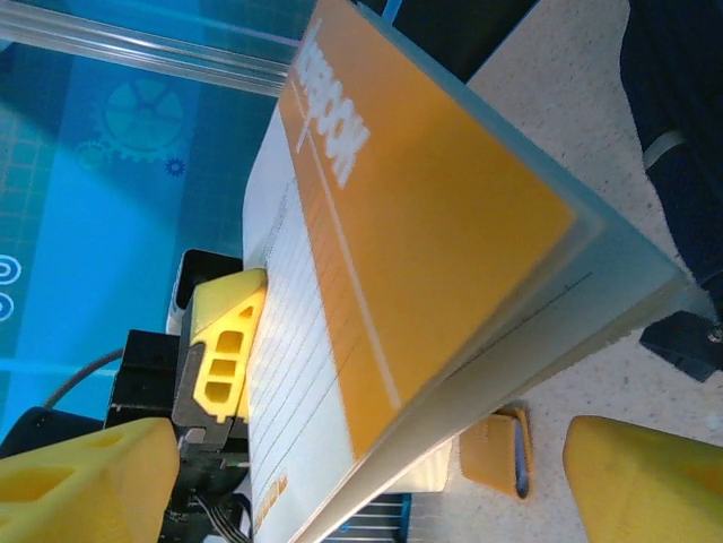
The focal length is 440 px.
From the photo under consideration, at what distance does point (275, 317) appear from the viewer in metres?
0.162

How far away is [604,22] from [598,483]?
43.3cm

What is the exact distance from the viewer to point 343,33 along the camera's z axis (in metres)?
0.150

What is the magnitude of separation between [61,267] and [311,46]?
0.636m

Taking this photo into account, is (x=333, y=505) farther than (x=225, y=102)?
No

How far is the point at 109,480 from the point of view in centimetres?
7.1

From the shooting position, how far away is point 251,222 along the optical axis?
238mm

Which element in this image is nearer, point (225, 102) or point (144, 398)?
point (144, 398)

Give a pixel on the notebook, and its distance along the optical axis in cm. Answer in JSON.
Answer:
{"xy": [441, 250], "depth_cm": 7.6}

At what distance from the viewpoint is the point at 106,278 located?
26.12 inches

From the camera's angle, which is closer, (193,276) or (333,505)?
(333,505)

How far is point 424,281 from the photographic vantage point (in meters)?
0.079

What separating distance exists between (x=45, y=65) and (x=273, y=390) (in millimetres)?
782

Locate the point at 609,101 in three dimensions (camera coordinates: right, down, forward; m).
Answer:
(0.205, -0.145, 0.364)

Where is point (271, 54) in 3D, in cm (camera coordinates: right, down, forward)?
(-14.6, -35.2, 70.1)

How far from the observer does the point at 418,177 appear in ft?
0.288

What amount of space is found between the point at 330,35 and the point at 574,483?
16.2 centimetres

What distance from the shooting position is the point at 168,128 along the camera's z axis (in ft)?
2.314
